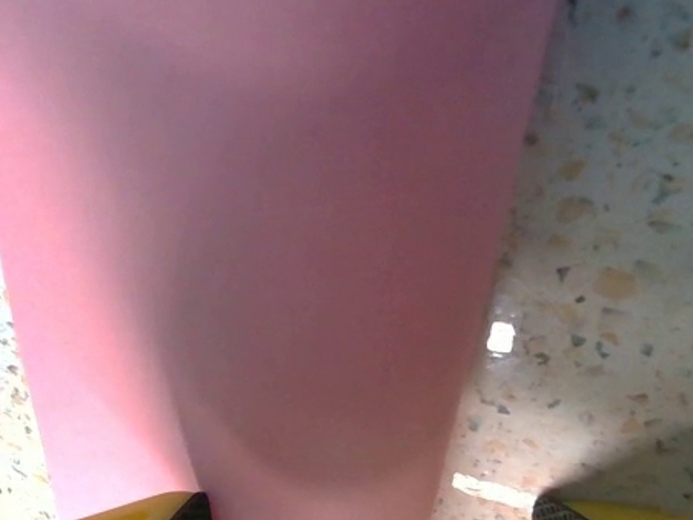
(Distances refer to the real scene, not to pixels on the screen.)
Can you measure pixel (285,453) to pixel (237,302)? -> I get 28 mm.
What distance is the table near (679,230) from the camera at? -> Looks like 63 mm.
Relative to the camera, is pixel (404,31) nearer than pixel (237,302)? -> yes
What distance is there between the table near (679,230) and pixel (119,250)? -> It comes to 79 mm.
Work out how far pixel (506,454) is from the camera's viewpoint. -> Maybe 85 mm.
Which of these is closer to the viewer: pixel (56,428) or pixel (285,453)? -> Pixel (285,453) is closest.
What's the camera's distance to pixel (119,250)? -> Approximately 96 mm.
